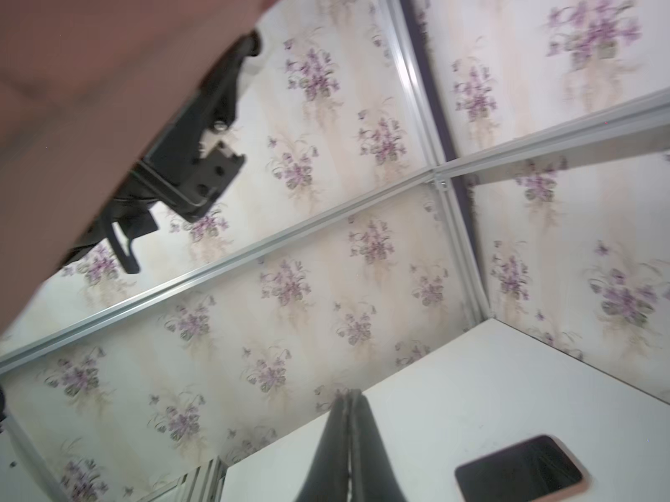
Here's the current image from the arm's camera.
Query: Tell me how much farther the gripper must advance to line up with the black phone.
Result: 6.1 in.
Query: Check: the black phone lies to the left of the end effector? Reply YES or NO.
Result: NO.
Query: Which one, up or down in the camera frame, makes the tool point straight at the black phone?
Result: Down.
